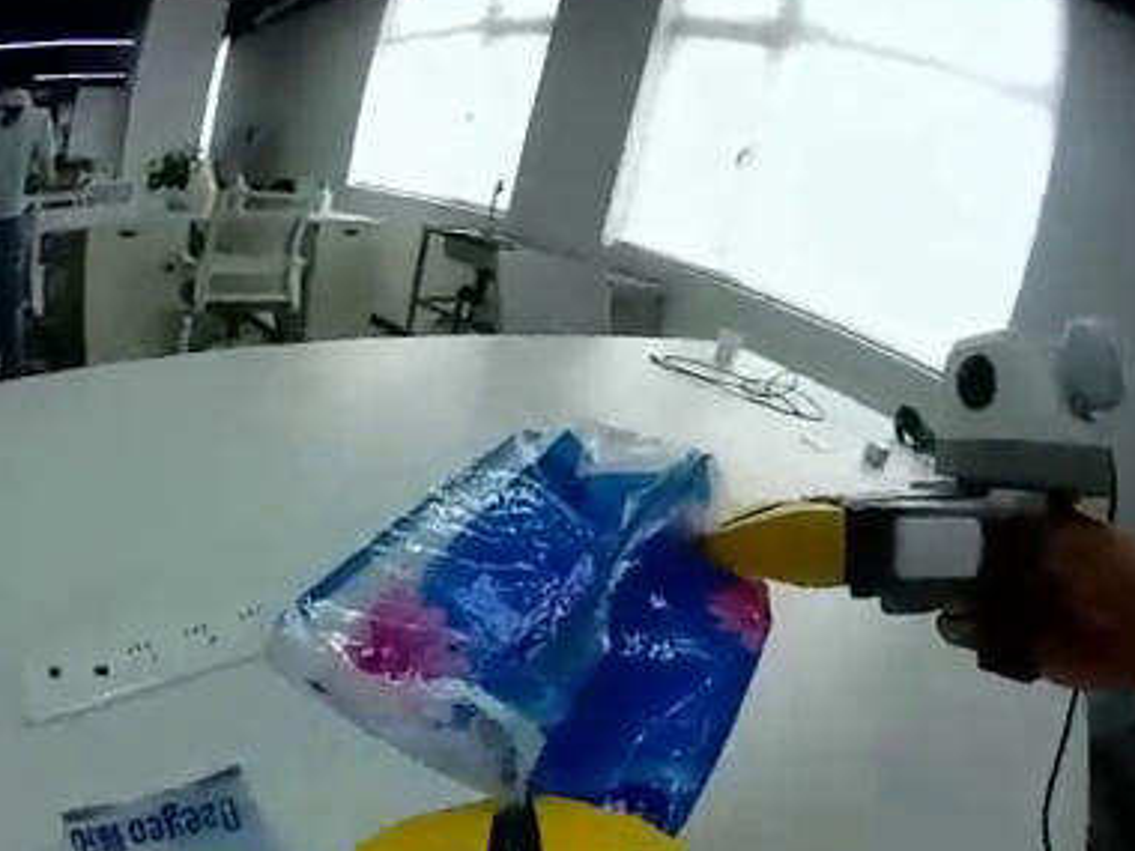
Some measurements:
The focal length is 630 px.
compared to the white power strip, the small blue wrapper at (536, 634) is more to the right in this shot.
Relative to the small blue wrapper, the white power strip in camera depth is farther.
